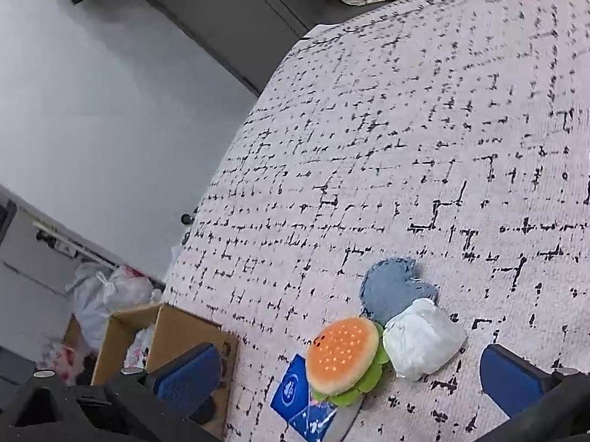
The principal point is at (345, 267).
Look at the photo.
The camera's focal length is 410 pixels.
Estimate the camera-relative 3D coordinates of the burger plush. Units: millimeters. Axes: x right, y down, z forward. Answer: (-3, 69, 238)
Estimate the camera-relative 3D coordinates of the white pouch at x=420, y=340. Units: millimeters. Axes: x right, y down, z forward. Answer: (40, 51, 223)
